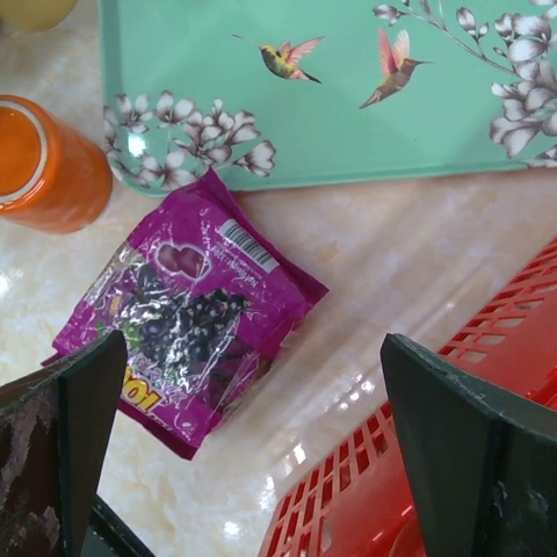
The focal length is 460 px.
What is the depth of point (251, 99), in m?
0.376
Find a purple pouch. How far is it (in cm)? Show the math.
Pixel: (204, 301)
Opposite edges: (119, 248), (263, 374)
Span in the image = √((263 - 119)² + (374 - 248)²) = 191 px
Actual span ≈ 13.3 cm
Distance = focal length · actual span / span in the image = 460 · 13.3 / 191 = 32.0 cm
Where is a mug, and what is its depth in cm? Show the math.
Pixel: (16, 163)
Opposite edges: (11, 219), (47, 112)
Span in the image = √((47 - 11)² + (219 - 112)²) = 113 px
Actual span ≈ 7.7 cm
Distance = focal length · actual span / span in the image = 460 · 7.7 / 113 = 31.3 cm
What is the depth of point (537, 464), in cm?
6.7
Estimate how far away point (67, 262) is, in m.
0.385
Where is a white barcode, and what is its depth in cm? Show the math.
Pixel: (231, 231)
Opposite edges: (223, 224), (273, 269)
Span in the image = √((273 - 223)² + (269 - 224)²) = 67 px
Actual span ≈ 4.7 cm
Distance = focal length · actual span / span in the image = 460 · 4.7 / 67 = 32.3 cm
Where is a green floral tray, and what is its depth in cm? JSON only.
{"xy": [280, 93], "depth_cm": 37.4}
